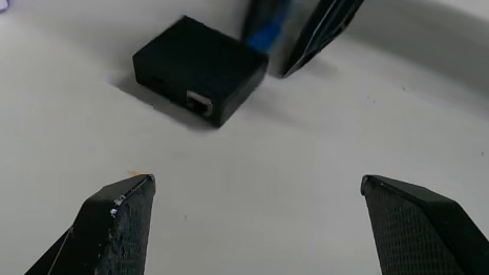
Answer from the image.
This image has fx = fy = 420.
I'm wondering whether the small black box at [195, 65] is less wide than 10 cm.

yes

